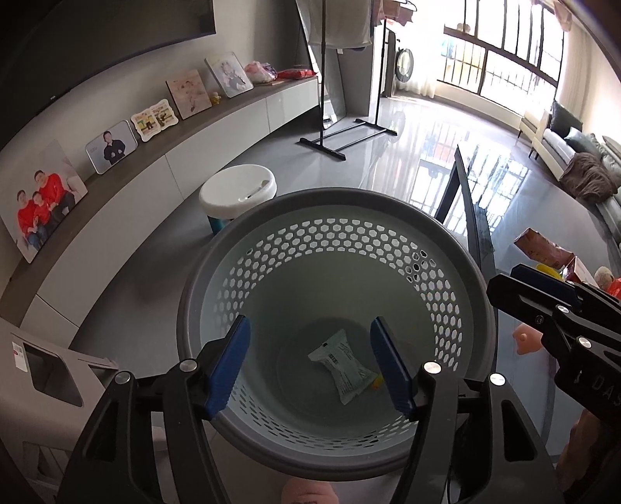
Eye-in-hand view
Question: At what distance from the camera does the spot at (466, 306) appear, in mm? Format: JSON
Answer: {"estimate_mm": 183}

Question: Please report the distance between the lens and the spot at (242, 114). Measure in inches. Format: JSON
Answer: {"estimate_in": 30.4}

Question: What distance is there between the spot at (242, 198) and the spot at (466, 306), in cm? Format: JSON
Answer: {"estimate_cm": 64.0}

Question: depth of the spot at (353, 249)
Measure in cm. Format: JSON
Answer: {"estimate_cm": 30.5}

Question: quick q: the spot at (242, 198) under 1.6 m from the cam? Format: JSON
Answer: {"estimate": true}

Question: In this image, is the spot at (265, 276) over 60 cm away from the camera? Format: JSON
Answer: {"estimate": false}

